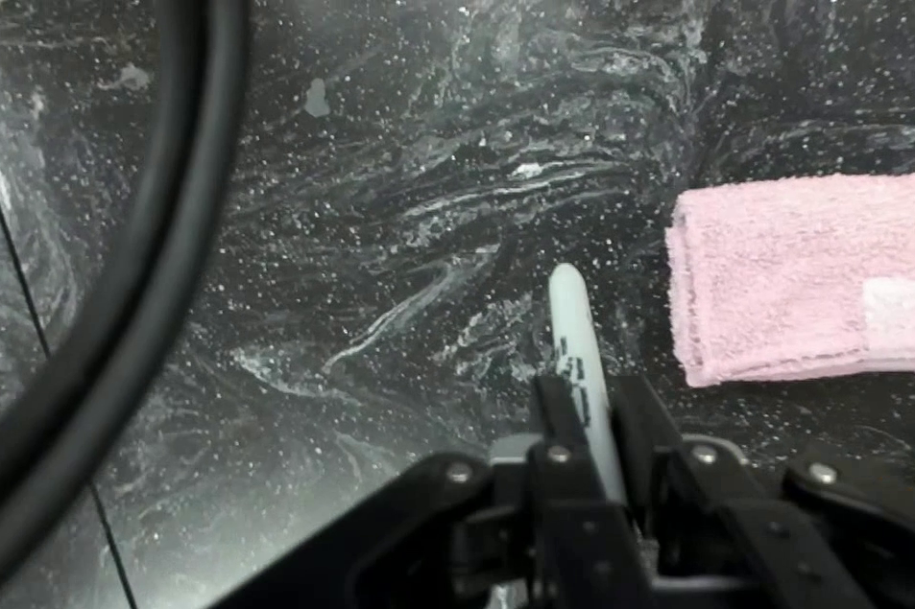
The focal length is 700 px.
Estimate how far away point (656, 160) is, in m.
0.294
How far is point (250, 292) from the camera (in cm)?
34.4
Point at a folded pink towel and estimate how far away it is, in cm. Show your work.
Position in the image: (797, 269)
Endpoints: (866, 175), (866, 371)
Span in the image = 371 - 175 = 196 px
True span: about 7.3 cm
Depth = focal length * true span / span in the image = 700 * 7.3 / 196 = 26.1 cm
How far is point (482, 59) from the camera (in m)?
0.303
